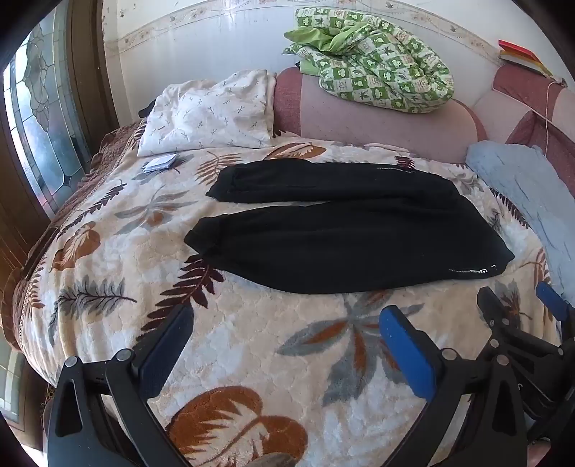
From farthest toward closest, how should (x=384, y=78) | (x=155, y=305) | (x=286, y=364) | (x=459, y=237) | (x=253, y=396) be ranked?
(x=384, y=78) > (x=459, y=237) > (x=155, y=305) > (x=286, y=364) > (x=253, y=396)

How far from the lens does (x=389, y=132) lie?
552mm

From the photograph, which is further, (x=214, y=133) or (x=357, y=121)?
(x=357, y=121)

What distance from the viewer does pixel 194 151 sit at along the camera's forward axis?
0.505 meters

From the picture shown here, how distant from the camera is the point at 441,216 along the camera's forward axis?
30.8cm

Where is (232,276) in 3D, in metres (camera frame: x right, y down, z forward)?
(-0.065, 0.042, 0.258)

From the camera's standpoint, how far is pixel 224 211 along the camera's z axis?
0.345 metres

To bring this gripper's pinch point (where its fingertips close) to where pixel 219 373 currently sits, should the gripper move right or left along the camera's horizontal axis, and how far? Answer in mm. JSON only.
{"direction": "left", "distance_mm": 64}

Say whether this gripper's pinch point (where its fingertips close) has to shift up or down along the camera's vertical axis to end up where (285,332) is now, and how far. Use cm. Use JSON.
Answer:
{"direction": "down", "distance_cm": 5.7}

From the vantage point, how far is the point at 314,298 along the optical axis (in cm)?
24.0

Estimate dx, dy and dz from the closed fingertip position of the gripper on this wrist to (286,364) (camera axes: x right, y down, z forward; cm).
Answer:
(0.0, 8.2, 5.7)

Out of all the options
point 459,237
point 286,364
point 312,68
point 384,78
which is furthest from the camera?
point 312,68

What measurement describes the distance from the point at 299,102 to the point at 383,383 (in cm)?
66.6

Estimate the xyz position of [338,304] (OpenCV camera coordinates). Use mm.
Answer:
(58, 70, 234)

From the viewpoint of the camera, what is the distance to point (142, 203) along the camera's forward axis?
364mm

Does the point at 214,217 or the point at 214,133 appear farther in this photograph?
the point at 214,133

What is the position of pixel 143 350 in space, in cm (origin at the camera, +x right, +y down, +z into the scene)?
(-5.6, 4.2, 6.5)

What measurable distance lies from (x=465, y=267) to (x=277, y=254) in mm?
281

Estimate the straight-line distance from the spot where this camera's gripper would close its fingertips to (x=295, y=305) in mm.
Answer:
110

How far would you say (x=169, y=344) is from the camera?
0.079 meters

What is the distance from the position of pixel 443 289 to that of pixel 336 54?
661 mm

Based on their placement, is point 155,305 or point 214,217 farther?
point 214,217

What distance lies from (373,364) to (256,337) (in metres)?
0.121

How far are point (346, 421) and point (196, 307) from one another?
19.6cm

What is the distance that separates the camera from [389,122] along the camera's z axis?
0.533m

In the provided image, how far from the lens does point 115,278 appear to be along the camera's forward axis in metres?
0.240

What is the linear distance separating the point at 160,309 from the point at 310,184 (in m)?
0.309
